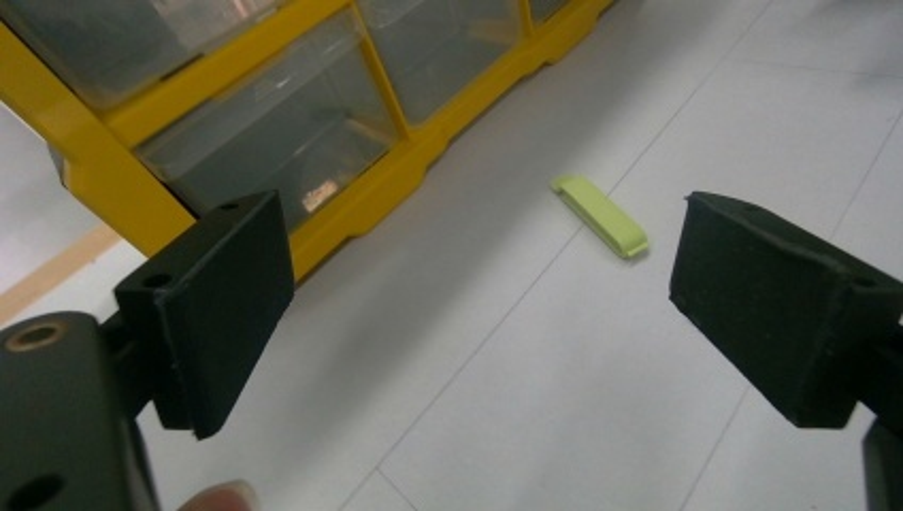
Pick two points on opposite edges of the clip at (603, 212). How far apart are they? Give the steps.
Physical span ≈ 1.6 cm
Edges: (589, 227), (613, 203)
Apparent span = sqrt((613 - 589)^2 + (227 - 203)^2) = 34 px
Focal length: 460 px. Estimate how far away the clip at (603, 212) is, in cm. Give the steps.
Distance from the camera = focal length * physical span / apparent span = 460 * 1.6 / 34 = 21.6 cm
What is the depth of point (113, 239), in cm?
36.1
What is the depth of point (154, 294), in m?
0.064
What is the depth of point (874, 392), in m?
0.064
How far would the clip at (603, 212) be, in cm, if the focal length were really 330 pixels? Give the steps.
Distance from the camera = focal length * physical span / apparent span = 330 * 1.6 / 34 = 15.5 cm
